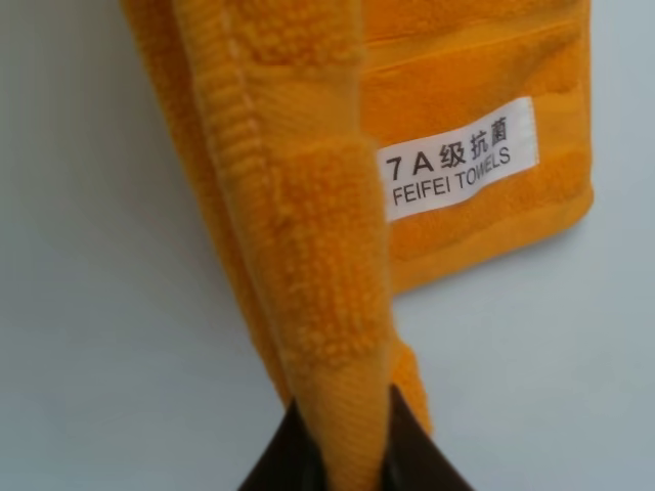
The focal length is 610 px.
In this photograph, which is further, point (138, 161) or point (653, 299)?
point (653, 299)

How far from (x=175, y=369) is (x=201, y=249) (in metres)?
0.052

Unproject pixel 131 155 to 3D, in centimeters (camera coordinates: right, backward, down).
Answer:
(-6.6, -21.0, -3.2)

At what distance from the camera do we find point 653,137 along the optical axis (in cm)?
30.3

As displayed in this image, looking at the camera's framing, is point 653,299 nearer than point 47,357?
No

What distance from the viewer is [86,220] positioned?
0.212m

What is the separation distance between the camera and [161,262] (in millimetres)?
227

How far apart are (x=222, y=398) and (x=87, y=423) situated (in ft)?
0.529

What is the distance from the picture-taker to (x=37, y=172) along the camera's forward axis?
0.201 metres

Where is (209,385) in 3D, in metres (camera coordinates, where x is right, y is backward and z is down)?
(-0.047, -0.254, 0.056)

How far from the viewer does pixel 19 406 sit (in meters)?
0.225

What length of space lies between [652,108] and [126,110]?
0.239m

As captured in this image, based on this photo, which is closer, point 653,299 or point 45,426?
point 45,426

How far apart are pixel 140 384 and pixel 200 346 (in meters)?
0.026

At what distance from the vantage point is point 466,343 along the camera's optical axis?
30.1cm

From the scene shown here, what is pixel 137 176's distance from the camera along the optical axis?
8.39 inches

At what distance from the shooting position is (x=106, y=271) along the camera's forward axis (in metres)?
0.221
